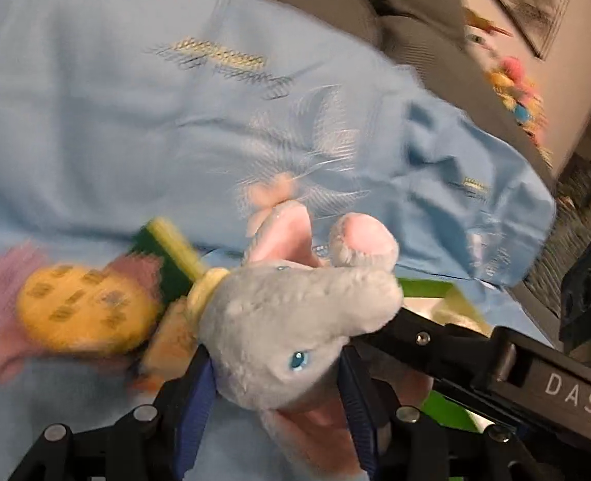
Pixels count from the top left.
* **larger camera distance the grey plush elephant at (285,327) or pixel (433,212):** Pixel (433,212)
* **viewer distance to the yellow cookie-shaped plush at (83,307):** 19 centimeters
* **farthest of pixel (372,205) and pixel (244,415):** Pixel (372,205)
* **the light blue floral bedsheet at (98,116) depth from viewpoint:** 28 centimeters
* **the light blue floral bedsheet at (98,116) / the grey plush elephant at (285,327) distance:** 32 centimeters
